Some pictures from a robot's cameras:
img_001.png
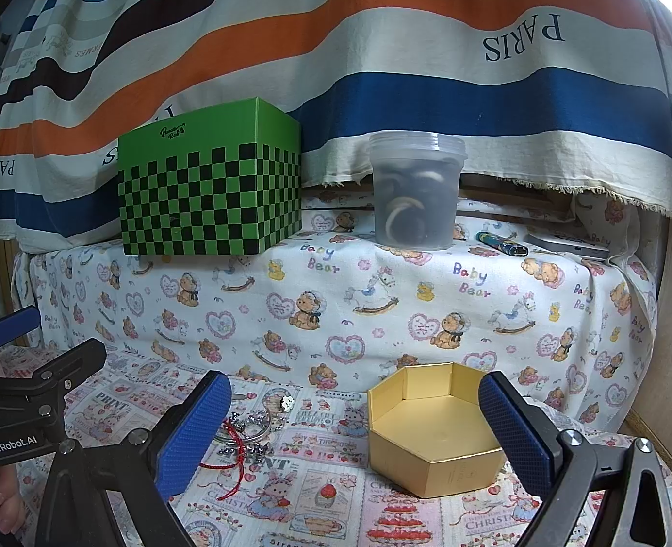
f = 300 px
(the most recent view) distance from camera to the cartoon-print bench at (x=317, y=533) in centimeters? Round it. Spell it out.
thirteen centimetres
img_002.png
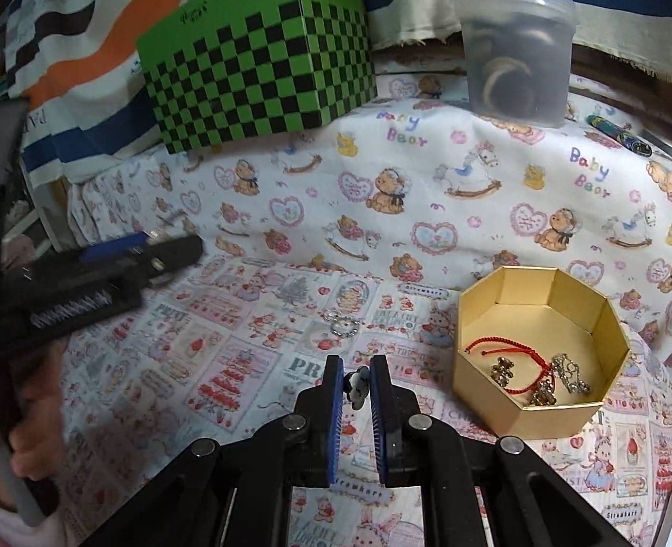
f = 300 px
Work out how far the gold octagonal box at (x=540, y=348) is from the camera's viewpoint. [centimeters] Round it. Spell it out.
seventeen centimetres
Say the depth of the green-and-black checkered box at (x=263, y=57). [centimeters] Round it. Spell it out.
fifteen centimetres
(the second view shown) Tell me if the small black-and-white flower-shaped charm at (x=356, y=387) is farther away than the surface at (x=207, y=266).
nope
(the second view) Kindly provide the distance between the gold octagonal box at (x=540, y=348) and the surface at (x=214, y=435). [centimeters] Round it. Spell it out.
twenty-four centimetres
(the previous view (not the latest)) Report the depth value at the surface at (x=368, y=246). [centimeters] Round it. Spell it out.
twenty-five centimetres
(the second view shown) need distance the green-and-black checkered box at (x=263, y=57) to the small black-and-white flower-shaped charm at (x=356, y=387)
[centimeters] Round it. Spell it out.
twenty centimetres
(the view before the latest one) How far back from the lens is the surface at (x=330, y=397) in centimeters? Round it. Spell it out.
twenty-seven centimetres
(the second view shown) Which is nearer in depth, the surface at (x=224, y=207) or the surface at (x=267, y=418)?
the surface at (x=267, y=418)
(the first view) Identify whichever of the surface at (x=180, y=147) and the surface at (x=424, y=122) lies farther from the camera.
the surface at (x=424, y=122)
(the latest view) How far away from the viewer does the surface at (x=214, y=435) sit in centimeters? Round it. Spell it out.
seventeen centimetres
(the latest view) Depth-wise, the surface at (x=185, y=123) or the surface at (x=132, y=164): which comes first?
the surface at (x=185, y=123)
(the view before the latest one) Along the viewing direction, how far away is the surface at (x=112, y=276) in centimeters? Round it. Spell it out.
thirty-one centimetres
